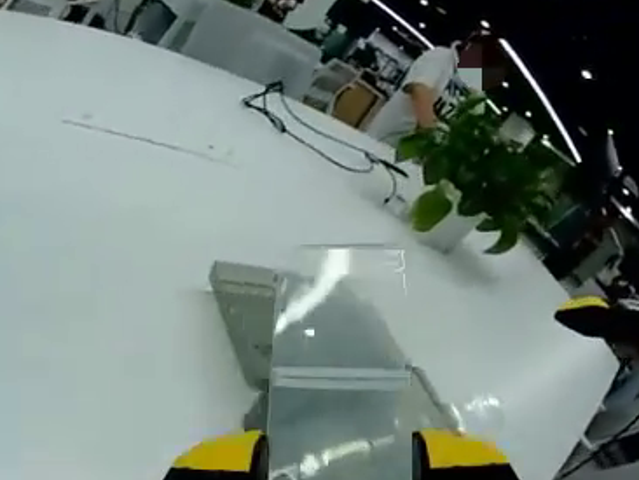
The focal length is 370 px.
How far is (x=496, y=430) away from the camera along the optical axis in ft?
1.18

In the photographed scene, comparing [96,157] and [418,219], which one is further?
[418,219]

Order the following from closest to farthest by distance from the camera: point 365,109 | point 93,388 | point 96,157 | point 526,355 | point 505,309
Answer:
point 93,388
point 96,157
point 526,355
point 505,309
point 365,109

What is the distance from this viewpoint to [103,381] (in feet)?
0.62

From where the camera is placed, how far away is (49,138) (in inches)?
12.81

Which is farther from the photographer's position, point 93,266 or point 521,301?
point 521,301

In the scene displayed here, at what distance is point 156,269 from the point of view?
0.29 meters

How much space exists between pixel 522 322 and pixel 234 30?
1.12 meters

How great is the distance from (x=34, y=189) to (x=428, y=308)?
1.675 ft

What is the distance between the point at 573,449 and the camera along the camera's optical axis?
42.4 cm

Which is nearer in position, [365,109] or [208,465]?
[208,465]

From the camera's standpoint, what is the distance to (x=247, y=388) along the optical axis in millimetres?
247

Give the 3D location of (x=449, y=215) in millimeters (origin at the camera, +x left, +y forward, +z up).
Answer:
(-253, 688, 51)

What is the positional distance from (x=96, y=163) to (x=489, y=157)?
2.088ft

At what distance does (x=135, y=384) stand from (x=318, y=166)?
0.59m

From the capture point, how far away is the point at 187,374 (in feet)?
0.75

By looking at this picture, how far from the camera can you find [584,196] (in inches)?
65.88

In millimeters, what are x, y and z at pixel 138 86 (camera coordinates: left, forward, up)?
(325, 565, 281)

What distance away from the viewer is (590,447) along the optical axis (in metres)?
0.80

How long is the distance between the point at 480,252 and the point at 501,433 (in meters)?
0.69

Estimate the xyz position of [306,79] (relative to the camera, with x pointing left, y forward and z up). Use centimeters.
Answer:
(4.8, 116.5, 54.6)

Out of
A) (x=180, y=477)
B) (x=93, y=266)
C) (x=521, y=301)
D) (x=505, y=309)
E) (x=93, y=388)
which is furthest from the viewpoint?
(x=521, y=301)

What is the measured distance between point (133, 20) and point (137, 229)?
2.38 metres
